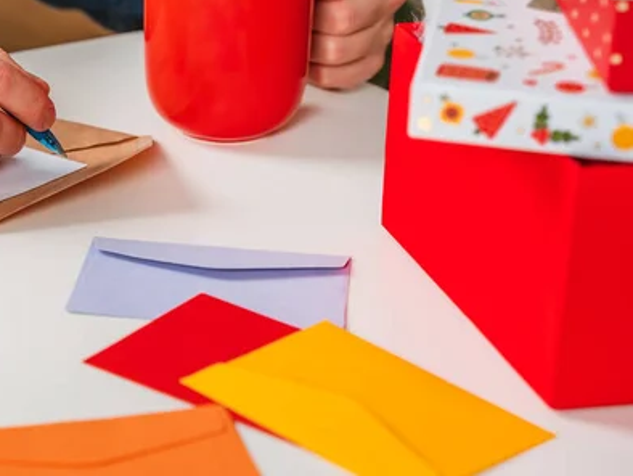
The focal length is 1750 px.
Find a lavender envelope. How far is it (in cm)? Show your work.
Pixel: (209, 274)
Endpoints: (77, 277), (347, 287)
Span in the image = sqrt((347 - 77)**2 + (287 - 277)**2) = 270 px
Physical span ~ 13.2 cm
Distance from the camera = focal length * physical span / span in the image = 1750 * 13.2 / 270 = 85.6 cm
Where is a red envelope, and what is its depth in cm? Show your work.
Pixel: (188, 344)
Endpoints: (85, 362), (296, 328)
Span in the image = sqrt((296 - 85)**2 + (362 - 328)**2) = 214 px
Physical span ~ 9.8 cm
Distance from the camera = focal length * physical span / span in the image = 1750 * 9.8 / 214 = 80.1 cm
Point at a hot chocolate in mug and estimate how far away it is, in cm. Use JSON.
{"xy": [227, 31], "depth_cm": 96.2}
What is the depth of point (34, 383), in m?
0.776
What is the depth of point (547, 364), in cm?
76.1
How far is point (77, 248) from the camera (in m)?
0.887
